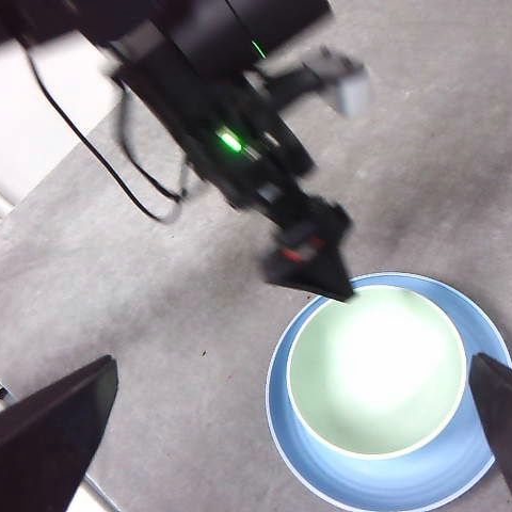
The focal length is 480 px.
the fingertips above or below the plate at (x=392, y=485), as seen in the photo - Above.
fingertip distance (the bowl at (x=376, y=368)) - 12.0 inches.
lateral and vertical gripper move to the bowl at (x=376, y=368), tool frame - Right: 2.8 inches and down: 6.6 inches.
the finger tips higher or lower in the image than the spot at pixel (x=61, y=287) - Lower.
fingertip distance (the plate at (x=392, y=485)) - 11.2 inches.
